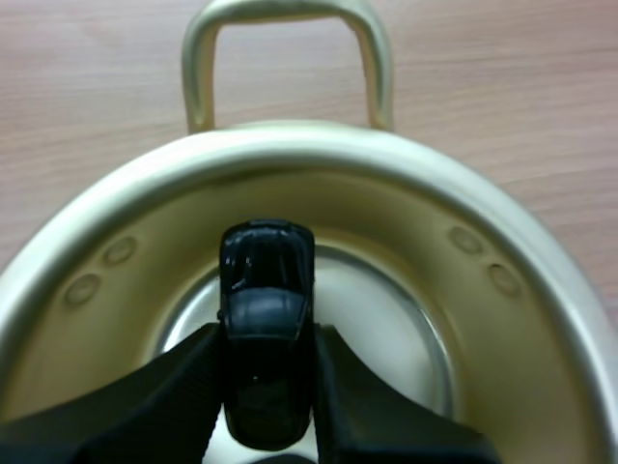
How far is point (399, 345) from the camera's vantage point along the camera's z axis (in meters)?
0.152

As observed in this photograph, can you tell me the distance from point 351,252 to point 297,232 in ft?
0.178

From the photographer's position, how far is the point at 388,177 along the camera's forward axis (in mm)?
100

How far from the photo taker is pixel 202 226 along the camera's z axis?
122mm

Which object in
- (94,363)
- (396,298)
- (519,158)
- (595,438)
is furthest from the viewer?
(519,158)

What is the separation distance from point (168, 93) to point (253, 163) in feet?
0.347

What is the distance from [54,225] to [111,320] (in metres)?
0.043

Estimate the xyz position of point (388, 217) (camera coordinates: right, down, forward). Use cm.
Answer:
(2.5, -0.6, 11.9)

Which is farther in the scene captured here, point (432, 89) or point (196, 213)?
point (432, 89)

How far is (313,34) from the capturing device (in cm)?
18.5

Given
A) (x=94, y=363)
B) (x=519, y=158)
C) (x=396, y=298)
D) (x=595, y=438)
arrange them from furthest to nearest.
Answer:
1. (x=519, y=158)
2. (x=396, y=298)
3. (x=94, y=363)
4. (x=595, y=438)

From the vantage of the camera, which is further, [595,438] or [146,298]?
[146,298]

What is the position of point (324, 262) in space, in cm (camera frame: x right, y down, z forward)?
(0.6, 1.1, 15.6)

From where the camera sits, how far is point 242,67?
0.181 m

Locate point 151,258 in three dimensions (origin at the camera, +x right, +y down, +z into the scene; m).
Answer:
(-0.052, 0.007, 0.120)

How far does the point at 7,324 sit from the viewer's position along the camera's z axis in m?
0.087

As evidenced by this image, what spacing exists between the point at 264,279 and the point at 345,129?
1.81 inches

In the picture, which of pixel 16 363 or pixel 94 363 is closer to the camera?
pixel 16 363

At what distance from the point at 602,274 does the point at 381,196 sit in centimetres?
12.6

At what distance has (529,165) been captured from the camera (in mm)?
174

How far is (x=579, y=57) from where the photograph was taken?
18.5cm

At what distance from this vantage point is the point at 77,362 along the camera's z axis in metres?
0.112

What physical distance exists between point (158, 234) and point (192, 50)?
0.053 meters
